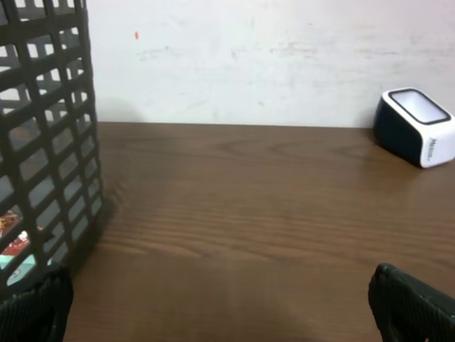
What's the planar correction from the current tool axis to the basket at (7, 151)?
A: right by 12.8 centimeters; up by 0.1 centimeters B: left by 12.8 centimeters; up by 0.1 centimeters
B
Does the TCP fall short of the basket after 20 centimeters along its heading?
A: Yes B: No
B
